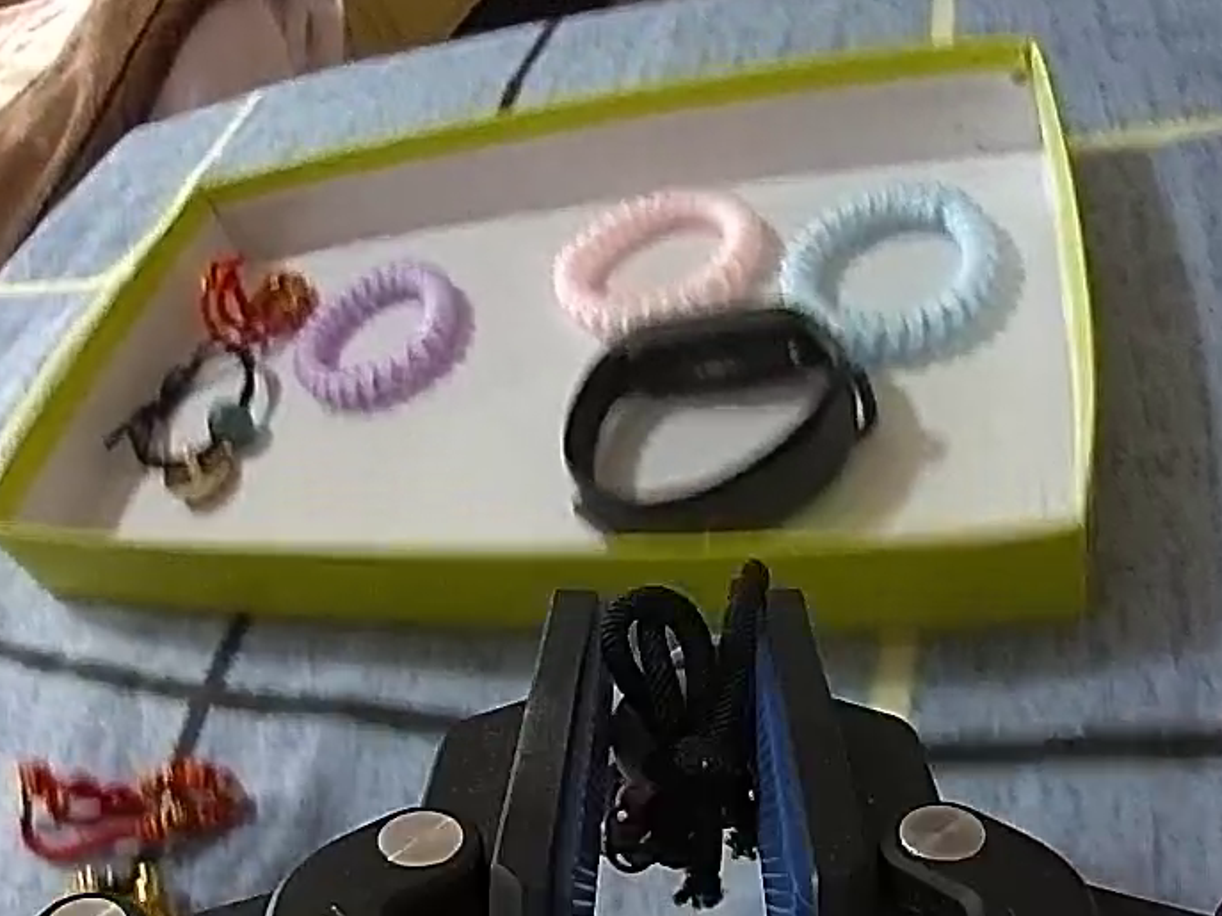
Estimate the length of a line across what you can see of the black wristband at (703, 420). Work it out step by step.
Real size: about 6.8 cm
Edge pixels: (565, 428), (876, 412)
Size in the image = sqrt((876 - 565)^2 + (428 - 412)^2) = 311 px
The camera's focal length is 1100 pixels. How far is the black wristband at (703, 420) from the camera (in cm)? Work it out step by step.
Depth = focal length * real size / size in the image = 1100 * 6.8 / 311 = 24.1 cm
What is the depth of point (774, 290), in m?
0.27
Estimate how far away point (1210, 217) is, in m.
0.24
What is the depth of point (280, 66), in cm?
87.1
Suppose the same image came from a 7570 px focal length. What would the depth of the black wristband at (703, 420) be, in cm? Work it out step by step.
Depth = focal length * real size / size in the image = 7570 * 6.8 / 311 = 165.5 cm
